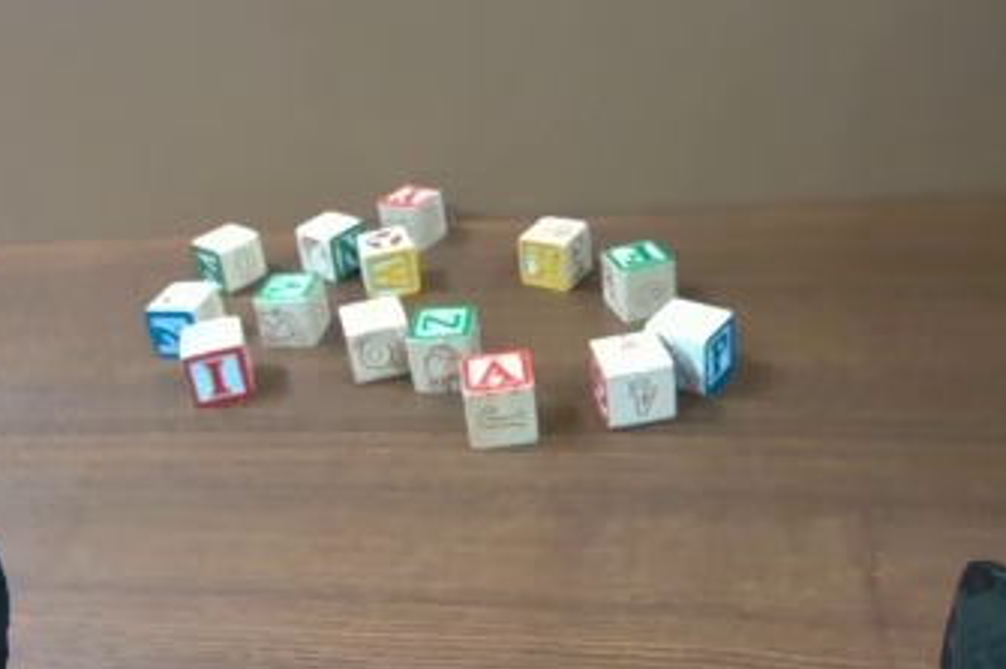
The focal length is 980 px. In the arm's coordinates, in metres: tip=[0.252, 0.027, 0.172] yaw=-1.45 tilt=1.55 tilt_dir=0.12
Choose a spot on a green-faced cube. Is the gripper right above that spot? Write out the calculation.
Green-faced cube: at (442, 331)
Spot straight below the gripper: below the image
Gap right in the image: about -0.035 m
Gap up in the image: about 0.328 m
Image right, in the arm's axes = (cos(yaw), sin(yaw)) = (cos(-1.45), sin(-1.45)) = (0.121, -0.993)
Image up, in the arm's axes = (-sin(yaw), cos(yaw)) = (0.993, 0.121)
Move = gap right * image right + gap up * image up = -0.035 * (0.121, -0.993) + 0.328 * (0.993, 0.121) = (0.321, 0.074) m
New position = tip + move = (0.252, 0.027) + (0.321, 0.074) = (0.573, 0.101) m
Distance to move = sqrt(0.321^2 + 0.074^2) = 0.329 m
Lined up (within 0.02 m)? 0.329 >= 0.02, so no
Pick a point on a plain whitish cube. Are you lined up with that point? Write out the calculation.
Plain whitish cube: at (638, 391)
Spot straight below the gripper: below the image
Gap right in the image: about 0.049 m
Gap up in the image: about 0.280 m
Image right, in the arm's axes = (cos(yaw), sin(yaw)) = (cos(-1.45), sin(-1.45)) = (0.121, -0.993)
Image up, in the arm's axes = (-sin(yaw), cos(yaw)) = (0.993, 0.121)
Move = gap right * image right + gap up * image up = 0.049 * (0.121, -0.993) + 0.280 * (0.993, 0.121) = (0.284, -0.015) m
New position = tip + move = (0.252, 0.027) + (0.284, -0.015) = (0.536, 0.012) m
Distance to move = sqrt(0.284^2 + (-0.015)^2) = 0.284 m
Lined up (within 0.02 m)? 0.284 >= 0.02, so no
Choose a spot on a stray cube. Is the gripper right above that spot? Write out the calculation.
Stray cube: at (370, 316)
Spot straight below the gripper: below the image
Gap right in the image: about -0.071 m
Gap up in the image: about 0.349 m
Image right, in the arm's axes = (cos(yaw), sin(yaw)) = (cos(-1.45), sin(-1.45)) = (0.121, -0.993)
Image up, in the arm's axes = (-sin(yaw), cos(yaw)) = (0.993, 0.121)
Move = gap right * image right + gap up * image up = -0.071 * (0.121, -0.993) + 0.349 * (0.993, 0.121) = (0.338, 0.113) m
New position = tip + move = (0.252, 0.027) + (0.338, 0.113) = (0.590, 0.140) m
Distance to move = sqrt(0.338^2 + 0.113^2) = 0.356 m
Lined up (within 0.02 m)? 0.356 >= 0.02, so no
